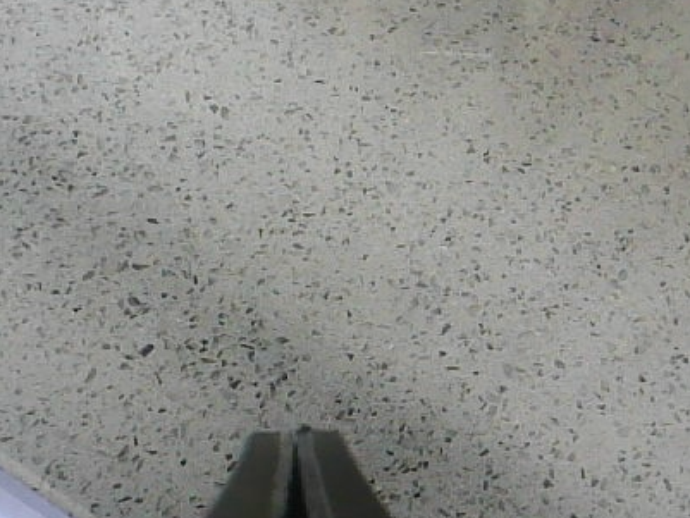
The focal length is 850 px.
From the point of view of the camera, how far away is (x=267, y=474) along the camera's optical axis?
0.097m

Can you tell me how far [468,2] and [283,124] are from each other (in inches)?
3.44

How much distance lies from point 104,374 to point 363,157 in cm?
10.3

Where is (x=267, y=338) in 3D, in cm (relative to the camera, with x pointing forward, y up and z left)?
(22.7, -2.1, 2.1)

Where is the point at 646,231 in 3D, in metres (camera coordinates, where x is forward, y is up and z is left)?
(0.270, 0.008, -0.093)

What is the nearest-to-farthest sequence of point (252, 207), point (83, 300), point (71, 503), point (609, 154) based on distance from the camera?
point (71, 503)
point (83, 300)
point (252, 207)
point (609, 154)

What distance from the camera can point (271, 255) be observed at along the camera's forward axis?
240mm

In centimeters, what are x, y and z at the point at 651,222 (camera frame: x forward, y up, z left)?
(27.2, 1.1, -9.5)

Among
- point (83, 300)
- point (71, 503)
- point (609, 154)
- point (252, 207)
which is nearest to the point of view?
point (71, 503)

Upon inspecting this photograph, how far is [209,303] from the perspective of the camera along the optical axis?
0.228 metres

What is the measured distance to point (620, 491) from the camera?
0.744ft

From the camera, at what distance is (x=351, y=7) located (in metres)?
0.290

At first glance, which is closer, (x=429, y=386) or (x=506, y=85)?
(x=429, y=386)

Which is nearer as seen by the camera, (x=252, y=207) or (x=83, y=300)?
(x=83, y=300)

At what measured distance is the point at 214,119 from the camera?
10.17 inches

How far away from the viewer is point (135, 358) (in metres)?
0.218

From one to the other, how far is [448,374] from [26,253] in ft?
0.391

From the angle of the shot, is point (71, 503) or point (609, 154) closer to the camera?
point (71, 503)

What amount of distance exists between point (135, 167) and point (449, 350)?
0.104 metres

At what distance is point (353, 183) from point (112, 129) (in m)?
0.073

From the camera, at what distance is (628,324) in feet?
0.828

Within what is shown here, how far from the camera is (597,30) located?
0.308 m

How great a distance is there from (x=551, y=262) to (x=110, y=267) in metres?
0.129
